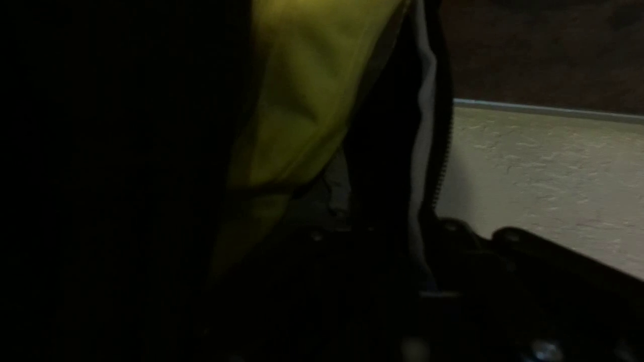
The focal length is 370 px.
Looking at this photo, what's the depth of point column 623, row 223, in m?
0.198 metres.
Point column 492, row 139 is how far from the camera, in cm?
23.6 centimetres.
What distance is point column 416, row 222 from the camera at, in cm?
12.2 centimetres.
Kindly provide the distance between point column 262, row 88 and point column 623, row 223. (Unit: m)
0.207 metres.
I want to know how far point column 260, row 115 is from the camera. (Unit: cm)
10.6 centimetres.
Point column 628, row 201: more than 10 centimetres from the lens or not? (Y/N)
Y.
